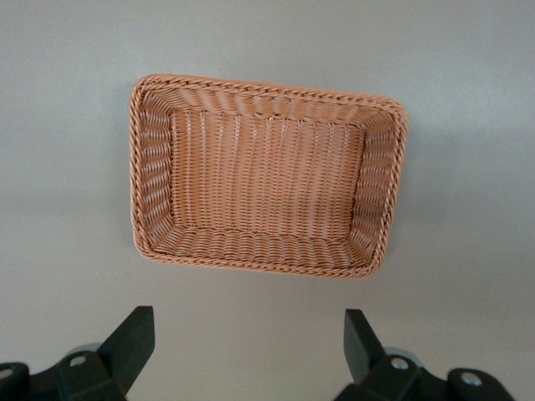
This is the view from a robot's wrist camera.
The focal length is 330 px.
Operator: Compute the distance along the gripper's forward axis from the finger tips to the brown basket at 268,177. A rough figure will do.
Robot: 32 centimetres
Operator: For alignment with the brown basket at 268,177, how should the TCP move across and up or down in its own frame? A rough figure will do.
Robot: right by 1 centimetre, up by 7 centimetres
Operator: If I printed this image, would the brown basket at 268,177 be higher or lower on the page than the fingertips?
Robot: higher
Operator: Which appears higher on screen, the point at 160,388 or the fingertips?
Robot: the fingertips
